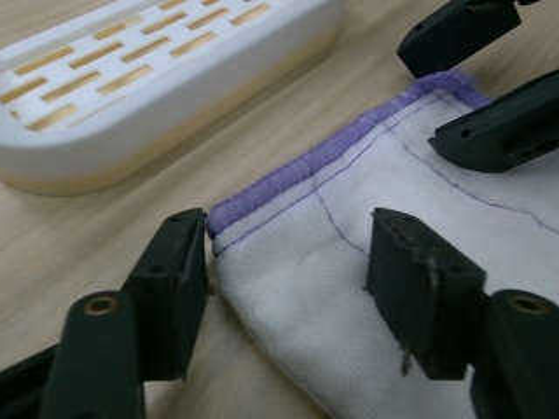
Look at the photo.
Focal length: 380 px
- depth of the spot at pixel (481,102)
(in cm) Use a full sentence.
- The camera is separated from the spot at pixel (481,102) by 15.0 centimeters.
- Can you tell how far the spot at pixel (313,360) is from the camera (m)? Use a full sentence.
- From the lens, the spot at pixel (313,360) is about 0.082 meters away.
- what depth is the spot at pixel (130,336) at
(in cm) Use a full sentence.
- The spot at pixel (130,336) is at a depth of 5.5 centimeters.
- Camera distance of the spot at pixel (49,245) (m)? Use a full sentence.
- From where the picture was taken, the spot at pixel (49,245) is about 0.110 meters away.
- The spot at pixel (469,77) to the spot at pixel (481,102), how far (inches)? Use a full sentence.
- The 3D distance between the spot at pixel (469,77) and the spot at pixel (481,102) comes to 1.1 inches.
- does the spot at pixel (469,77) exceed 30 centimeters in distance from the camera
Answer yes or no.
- No
